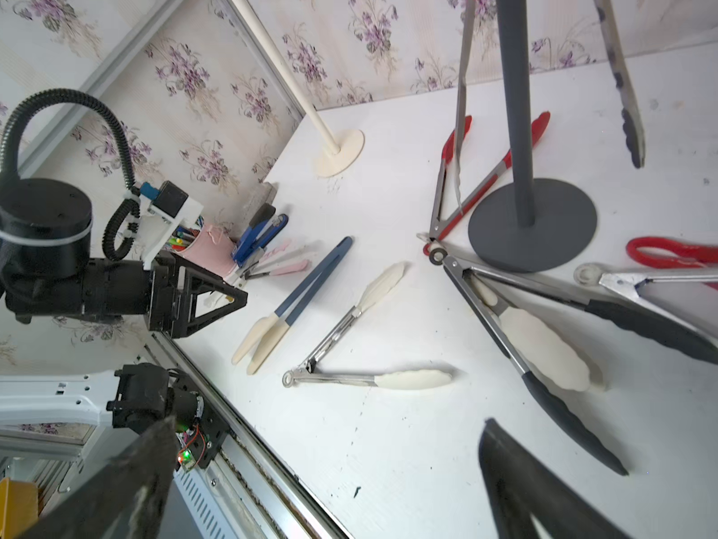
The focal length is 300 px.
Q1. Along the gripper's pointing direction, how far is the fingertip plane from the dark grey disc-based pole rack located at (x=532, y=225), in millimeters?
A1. The forward offset of the dark grey disc-based pole rack located at (x=532, y=225) from the gripper's fingertips along the gripper's pointing direction is 313 millimeters.

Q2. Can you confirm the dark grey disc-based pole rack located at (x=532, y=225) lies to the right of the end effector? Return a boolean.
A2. true

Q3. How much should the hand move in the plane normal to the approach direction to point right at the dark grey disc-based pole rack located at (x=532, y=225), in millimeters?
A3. To line the gripper up with the dark grey disc-based pole rack located at (x=532, y=225) in its own frame, it should move 270 millimeters to the right and 42 millimeters down.

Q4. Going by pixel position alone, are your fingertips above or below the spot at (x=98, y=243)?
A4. In the photo, the fingertips are below the spot at (x=98, y=243).

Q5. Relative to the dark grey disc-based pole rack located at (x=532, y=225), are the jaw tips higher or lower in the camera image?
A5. In the camera image, the jaw tips appear lower than the dark grey disc-based pole rack located at (x=532, y=225).

